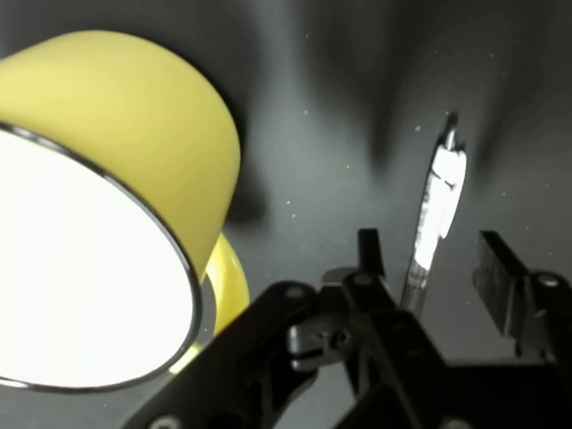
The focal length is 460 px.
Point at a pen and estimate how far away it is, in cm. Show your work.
Pixel: (435, 211)
Opposite edges: (420, 210), (453, 218)
Apparent span = sqrt((453 - 420)^2 + (218 - 210)^2) = 34 px
Physical span: about 1.6 cm
Depth = focal length * physical span / apparent span = 460 * 1.6 / 34 = 21.6 cm
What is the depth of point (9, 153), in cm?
9.7
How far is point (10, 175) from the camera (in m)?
0.100
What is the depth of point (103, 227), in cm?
10.9
